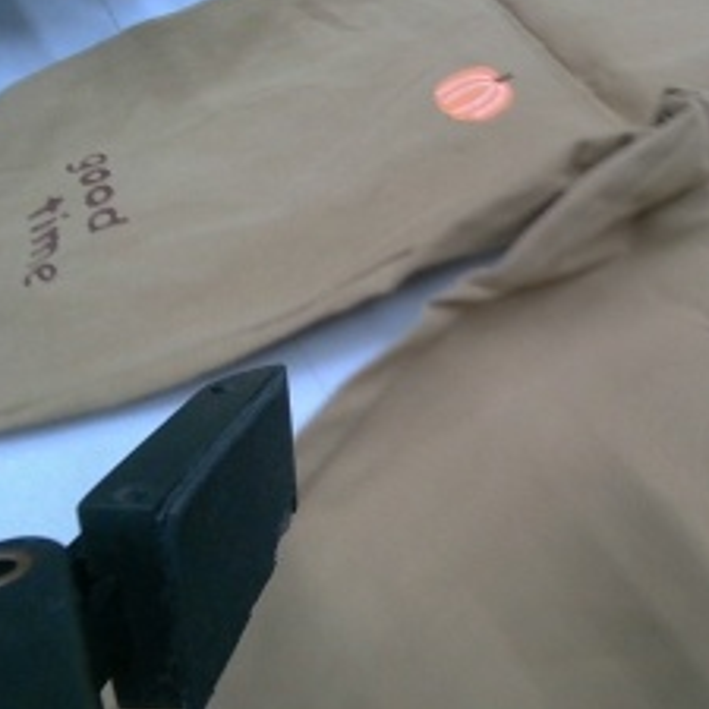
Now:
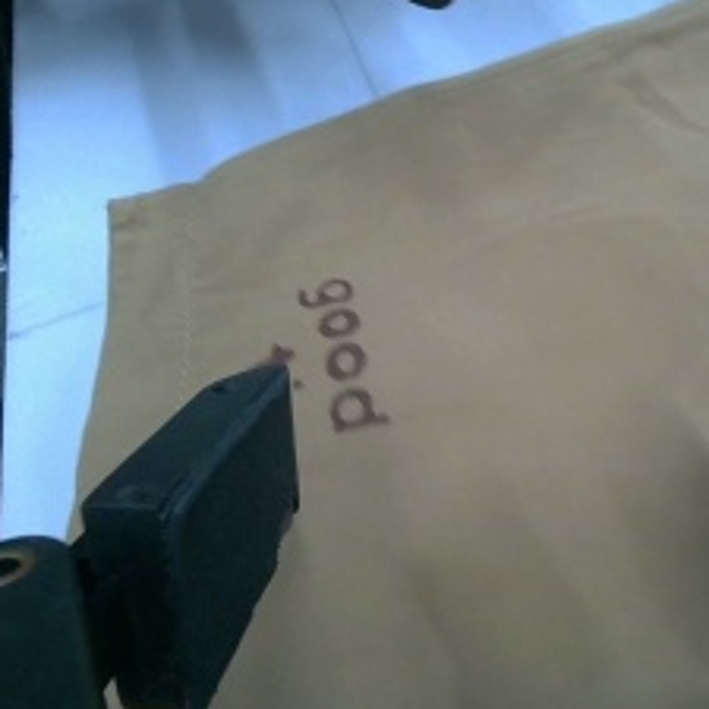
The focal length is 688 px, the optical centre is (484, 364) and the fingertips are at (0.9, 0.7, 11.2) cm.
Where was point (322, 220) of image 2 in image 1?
[82, 118]
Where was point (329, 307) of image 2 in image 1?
[88, 169]
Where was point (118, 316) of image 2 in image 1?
out of view
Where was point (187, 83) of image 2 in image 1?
out of view
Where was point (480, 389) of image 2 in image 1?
[193, 194]
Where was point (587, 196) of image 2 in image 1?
[272, 77]
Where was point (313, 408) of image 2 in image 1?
[76, 225]
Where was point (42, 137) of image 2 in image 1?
out of view
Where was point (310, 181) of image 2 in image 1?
[71, 93]
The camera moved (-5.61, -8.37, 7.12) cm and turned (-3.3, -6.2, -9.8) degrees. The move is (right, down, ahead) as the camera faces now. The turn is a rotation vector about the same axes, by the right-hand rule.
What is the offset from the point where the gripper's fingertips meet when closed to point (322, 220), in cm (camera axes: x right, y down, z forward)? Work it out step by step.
Match in image 1: (82, 118)
Lens distortion: small
Corrected for the turn = (82, 118) rotated by (3.3, 6.2, 9.8) degrees = (216, 29)
Disparity in y = 29 - 220 = -191 px
Pixels from centre = 29 - 364 = -335 px
Depth = (focal length * move down - pixels from centre * move ahead) / disparity = (688 * (-8.37) - (-335) * 7.12) / (-191) = (-5758.56 - (-2385.2)) / (-191) = -3373.36 / (-191) = 17.7 cm
Right of the camera = (x - centre x) * depth / focal length = (322 - 484) * 17.7 / 688 = -4.2 cm
Down from the camera = (y - centre y) * depth / focal length = (220 - 364) * 17.7 / 688 = -3.7 cm
Offset = (right, down, depth) - fingertips = (-4.2, -3.7, 17.7) - (0.9, 0.7, 11.2) = (-5.1, -4.4, 6.5) cm
Would the fingertips close on that exact spot? no
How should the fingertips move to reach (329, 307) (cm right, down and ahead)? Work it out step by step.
Match in image 1: (88, 169)
Lens distortion: small
Corrected for the turn = (88, 169) rotated by (3.3, 6.2, 9.8) degrees = (215, 80)
Disparity in y = 80 - 307 = -227 px
Pixels from centre = 80 - 364 = -284 px
Depth = (focal length * move down - pixels from centre * move ahead) / disparity = (688 * (-8.37) - (-284) * 7.12) / (-227) = (-5758.56 - (-2022.08)) / (-227) = -3736.48 / (-227) = 16.5 cm
Right of the camera = (x - centre x) * depth / focal length = (329 - 484) * 16.5 / 688 = -3.7 cm
Down from the camera = (y - centre y) * depth / focal length = (307 - 364) * 16.5 / 688 = -1.4 cm
Offset = (right, down, depth) - fingertips = (-3.7, -1.4, 16.5) - (0.9, 0.7, 11.2) = (-4.6, -2.1, 5.3) cm
Would the fingertips close on that exact spot? no
